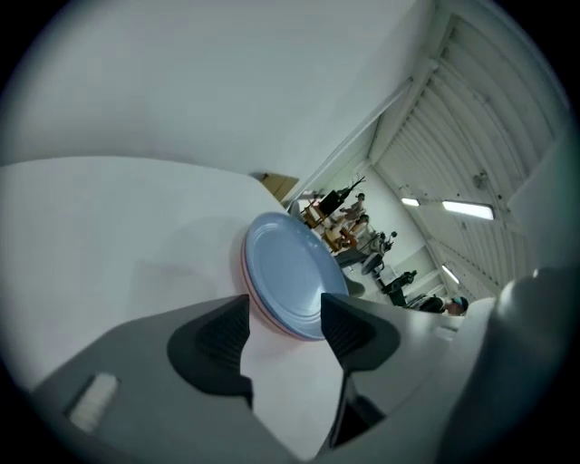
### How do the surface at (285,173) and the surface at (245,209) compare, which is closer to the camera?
the surface at (245,209)

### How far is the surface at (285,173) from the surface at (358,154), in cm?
291.3 cm

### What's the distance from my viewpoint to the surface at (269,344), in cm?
15.8 cm

